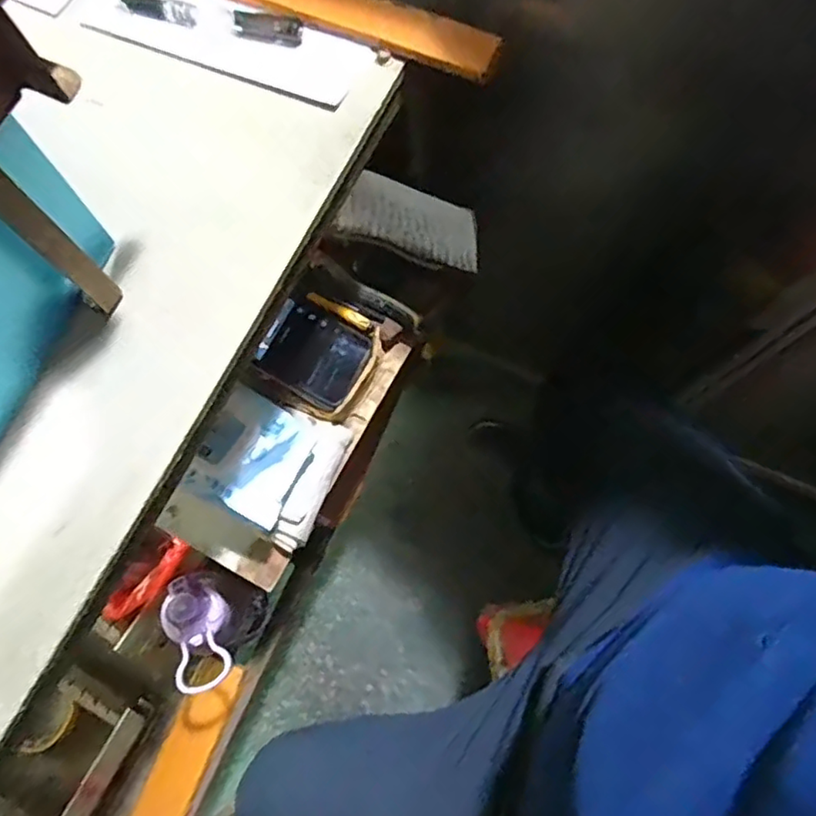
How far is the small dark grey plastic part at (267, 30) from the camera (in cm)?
41.6
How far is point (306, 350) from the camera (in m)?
0.561
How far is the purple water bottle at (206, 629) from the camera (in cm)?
70.8
